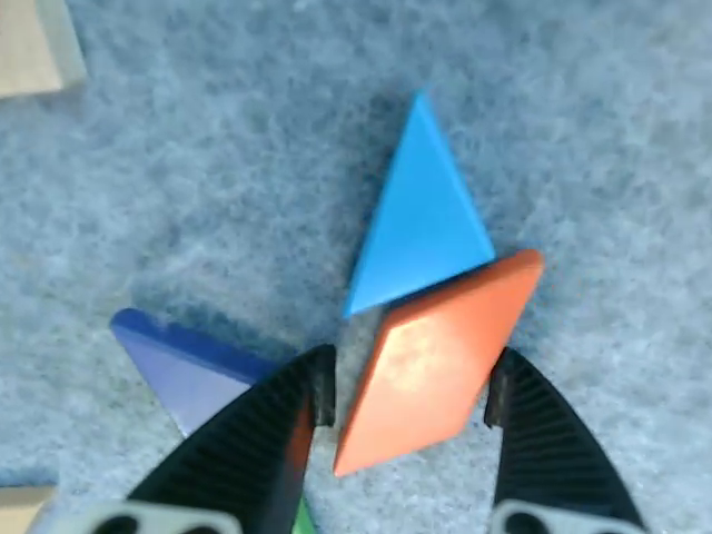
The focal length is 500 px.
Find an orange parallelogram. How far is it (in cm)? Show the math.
Position in the image: (441, 342)
Edge pixels: (380, 334), (482, 386)
Size in the image = sqrt((482 - 380)^2 + (386 - 334)^2) = 114 px
True size ≈ 2.7 cm
Depth = focal length * true size / size in the image = 500 * 2.7 / 114 = 11.8 cm
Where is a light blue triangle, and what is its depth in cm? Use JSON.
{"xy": [426, 238], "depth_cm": 9.8}
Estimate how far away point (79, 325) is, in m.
0.125
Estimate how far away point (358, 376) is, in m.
0.124
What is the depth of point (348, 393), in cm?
12.7
